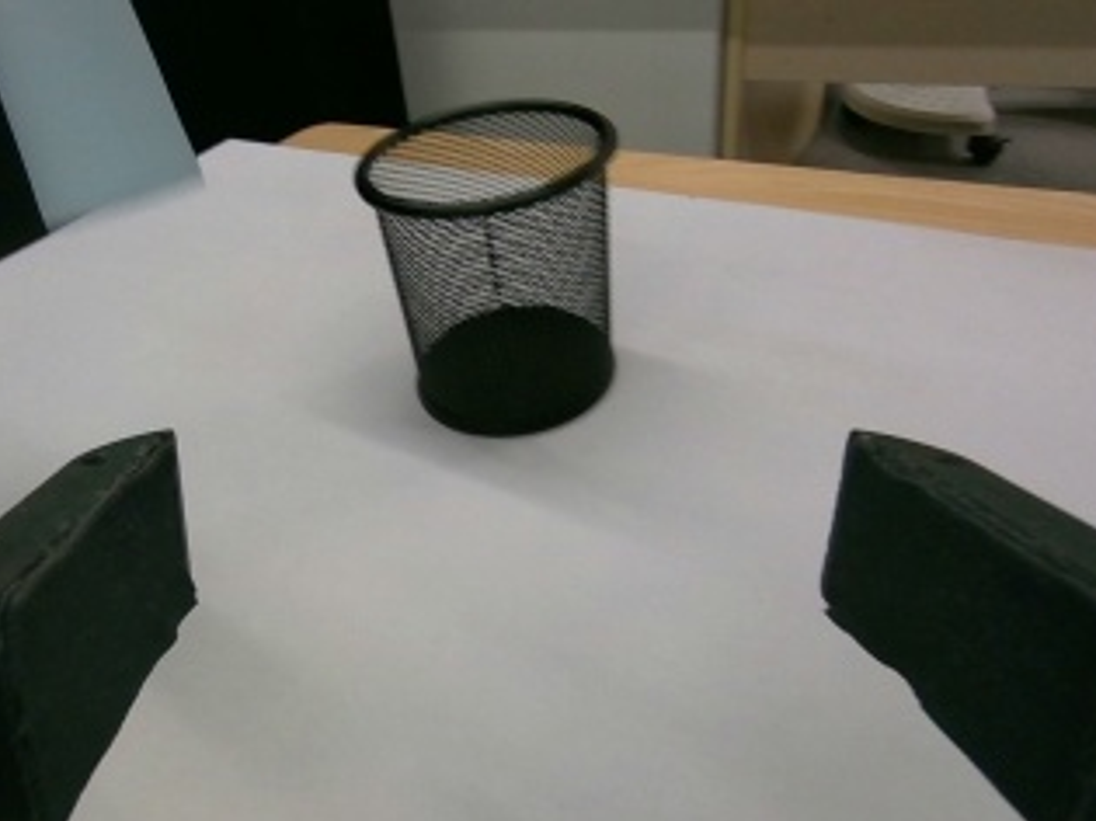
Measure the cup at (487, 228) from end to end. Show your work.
Actual span ≈ 12.6 cm
Endpoints: (487, 106), (487, 436)
Apparent span = 436 - 106 = 330 px
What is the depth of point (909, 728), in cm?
18.3
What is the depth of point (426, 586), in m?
0.243
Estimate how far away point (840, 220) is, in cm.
36.6
